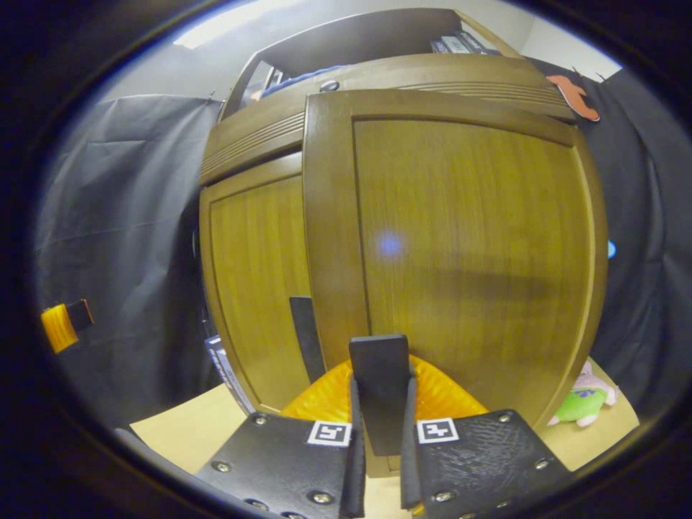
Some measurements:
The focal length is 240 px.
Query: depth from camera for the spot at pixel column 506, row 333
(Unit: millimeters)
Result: 140
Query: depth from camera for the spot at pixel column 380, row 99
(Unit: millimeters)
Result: 134
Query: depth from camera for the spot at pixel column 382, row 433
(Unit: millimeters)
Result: 105
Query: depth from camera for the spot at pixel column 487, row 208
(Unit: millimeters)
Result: 135
